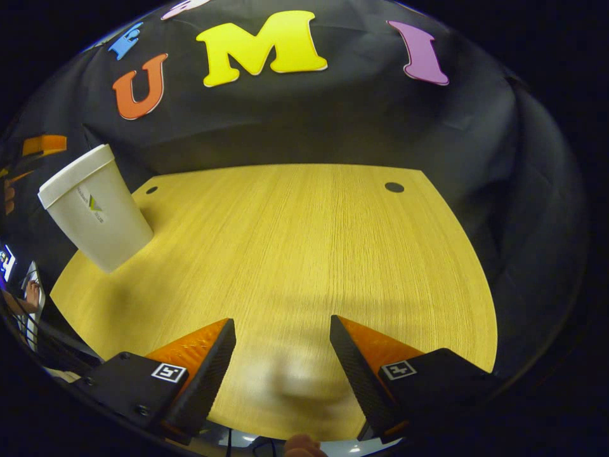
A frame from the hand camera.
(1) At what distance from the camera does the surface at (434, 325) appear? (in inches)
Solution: 8.8 inches or so.
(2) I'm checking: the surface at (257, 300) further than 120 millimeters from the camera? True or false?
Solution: True
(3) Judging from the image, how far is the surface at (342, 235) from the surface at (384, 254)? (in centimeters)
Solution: Straight line: 8.9 centimeters.
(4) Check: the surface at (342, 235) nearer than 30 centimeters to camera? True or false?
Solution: False
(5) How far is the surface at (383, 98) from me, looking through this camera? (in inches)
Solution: Looks like 16.4 inches.
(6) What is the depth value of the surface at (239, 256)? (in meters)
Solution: 0.356 meters, roughly.
